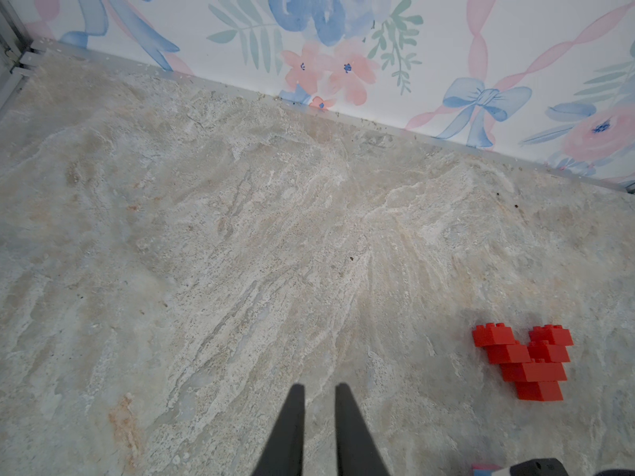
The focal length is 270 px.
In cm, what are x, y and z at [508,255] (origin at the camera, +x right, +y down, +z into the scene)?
(29.9, 2.6, 41.3)

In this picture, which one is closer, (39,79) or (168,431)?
(168,431)

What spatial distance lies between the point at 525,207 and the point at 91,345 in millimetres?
632

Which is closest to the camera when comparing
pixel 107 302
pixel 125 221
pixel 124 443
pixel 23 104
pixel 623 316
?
pixel 124 443

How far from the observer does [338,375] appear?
282 mm

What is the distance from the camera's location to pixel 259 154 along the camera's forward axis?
373mm

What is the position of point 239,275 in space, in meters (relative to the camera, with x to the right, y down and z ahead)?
(-0.088, 0.039, 0.299)

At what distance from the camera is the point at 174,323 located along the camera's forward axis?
266mm

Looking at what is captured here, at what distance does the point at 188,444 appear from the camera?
23.0 cm

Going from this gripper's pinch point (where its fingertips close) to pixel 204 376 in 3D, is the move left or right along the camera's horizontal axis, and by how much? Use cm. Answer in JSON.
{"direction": "left", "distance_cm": 10.9}

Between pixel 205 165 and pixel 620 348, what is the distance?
0.650 metres

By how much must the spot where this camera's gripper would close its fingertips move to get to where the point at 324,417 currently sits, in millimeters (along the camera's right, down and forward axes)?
(6, 115, 169)

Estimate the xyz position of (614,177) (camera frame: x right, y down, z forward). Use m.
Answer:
(0.656, -0.126, 0.584)

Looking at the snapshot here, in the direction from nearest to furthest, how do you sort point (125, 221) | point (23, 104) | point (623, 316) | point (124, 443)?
point (124, 443), point (125, 221), point (23, 104), point (623, 316)

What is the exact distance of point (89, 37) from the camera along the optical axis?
0.376 metres

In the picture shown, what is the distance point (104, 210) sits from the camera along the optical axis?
0.292 meters

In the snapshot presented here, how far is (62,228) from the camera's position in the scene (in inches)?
10.84

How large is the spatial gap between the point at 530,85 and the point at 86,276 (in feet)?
2.093

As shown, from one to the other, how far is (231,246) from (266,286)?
0.061 metres

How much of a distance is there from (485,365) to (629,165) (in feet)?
1.898

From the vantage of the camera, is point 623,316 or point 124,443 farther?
point 623,316

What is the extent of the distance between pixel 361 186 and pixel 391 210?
0.055 metres

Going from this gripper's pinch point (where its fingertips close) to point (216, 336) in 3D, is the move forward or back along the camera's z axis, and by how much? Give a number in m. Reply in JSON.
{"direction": "forward", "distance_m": 0.175}

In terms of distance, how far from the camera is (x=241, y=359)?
0.873 ft

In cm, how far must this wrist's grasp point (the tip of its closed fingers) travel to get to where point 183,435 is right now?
21.2

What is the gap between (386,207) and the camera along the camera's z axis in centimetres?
39.1

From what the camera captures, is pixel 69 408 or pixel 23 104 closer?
pixel 69 408
